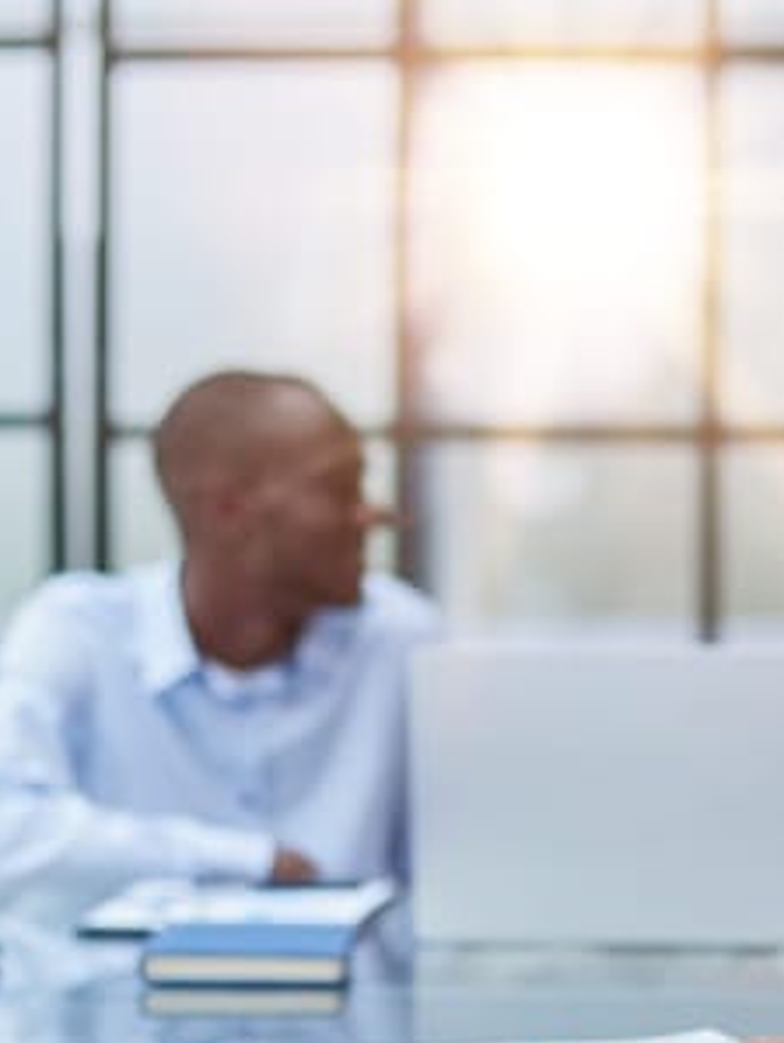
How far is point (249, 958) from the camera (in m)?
2.59
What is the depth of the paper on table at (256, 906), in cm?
289.8
